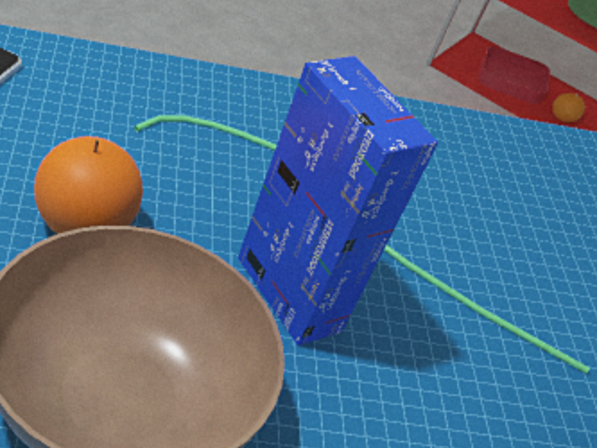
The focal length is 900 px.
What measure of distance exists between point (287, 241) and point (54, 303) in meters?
0.160

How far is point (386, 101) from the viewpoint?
54.4 centimetres

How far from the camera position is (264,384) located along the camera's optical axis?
534 mm

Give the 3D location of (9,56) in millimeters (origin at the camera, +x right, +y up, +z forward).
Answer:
(-248, 144, 750)

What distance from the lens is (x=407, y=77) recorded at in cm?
258.8

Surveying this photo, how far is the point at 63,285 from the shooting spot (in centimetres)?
56.1

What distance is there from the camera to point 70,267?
562 millimetres

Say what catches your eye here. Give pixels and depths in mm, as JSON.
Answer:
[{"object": "box", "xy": [332, 196], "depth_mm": 556}]

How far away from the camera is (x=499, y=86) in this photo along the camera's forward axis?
263.2 centimetres

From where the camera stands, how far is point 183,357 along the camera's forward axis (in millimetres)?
576

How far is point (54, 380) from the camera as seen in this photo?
0.537 metres

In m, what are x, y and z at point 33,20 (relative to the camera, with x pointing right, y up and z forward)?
(-0.696, 0.534, 2.300)
